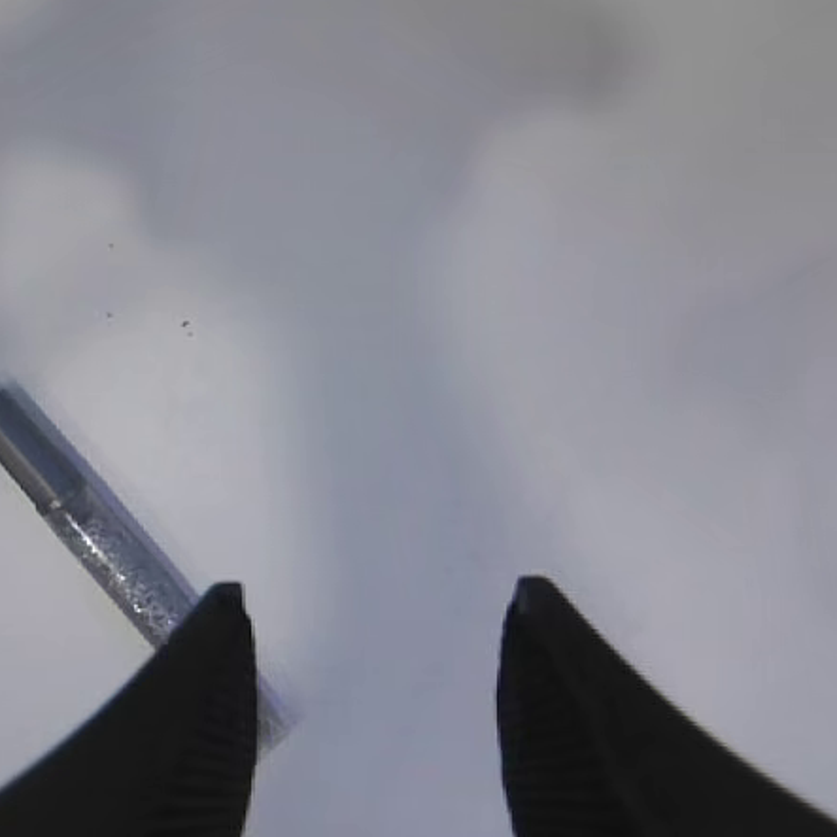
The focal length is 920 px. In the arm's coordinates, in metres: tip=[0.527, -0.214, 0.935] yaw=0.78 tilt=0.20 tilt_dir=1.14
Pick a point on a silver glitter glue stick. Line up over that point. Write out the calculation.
Silver glitter glue stick: pixel (125, 565)
Spot straight below the gripper: (266, 330)
Error right in the image ≈ -0.041 m
Error up in the image ≈ -0.059 m
Image right, in the arm's axes = (cos(yaw), sin(yaw)) = (cos(0.78), sin(0.78)) = (0.711, 0.703)
Image up, in the arm's axes = (-sin(yaw), cos(yaw)) = (-0.703, 0.711)
Move = error right · image right + error up · image up = -0.041 · (0.711, 0.703) + (-0.059) · (-0.703, 0.711) = (0.012, -0.071) m
New position = tip + move = (0.527, -0.214) + (0.012, -0.071) = (0.539, -0.285) m
Distance to move = √(0.012² + (-0.071)²) = 0.072 m
Lined up before moving (within 0.02 m)? 0.072 ≥ 0.02, so no
